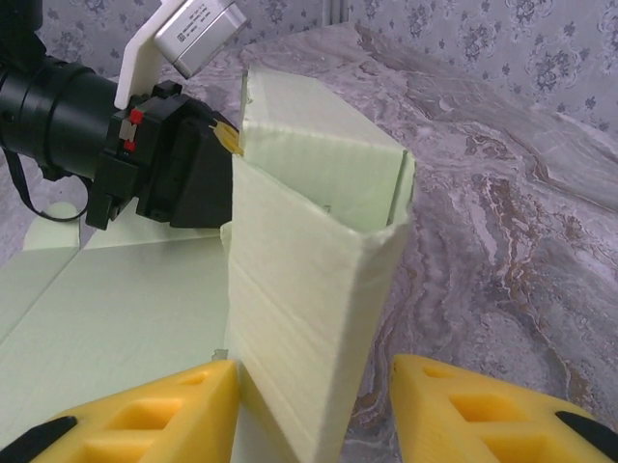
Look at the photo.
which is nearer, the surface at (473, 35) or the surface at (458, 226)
The surface at (458, 226).
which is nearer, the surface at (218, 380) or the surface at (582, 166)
The surface at (218, 380).
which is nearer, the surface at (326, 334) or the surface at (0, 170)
The surface at (326, 334).
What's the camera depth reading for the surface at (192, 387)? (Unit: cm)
7.6 cm.
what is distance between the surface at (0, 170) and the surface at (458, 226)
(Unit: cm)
45.8 cm.
